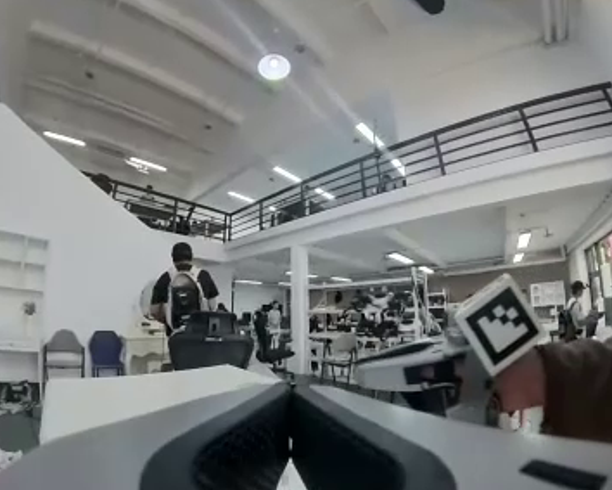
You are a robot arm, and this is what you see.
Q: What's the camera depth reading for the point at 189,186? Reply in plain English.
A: Close to 881 centimeters.
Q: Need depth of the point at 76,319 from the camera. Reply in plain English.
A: About 254 centimeters from the camera.
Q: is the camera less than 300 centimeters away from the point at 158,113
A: no
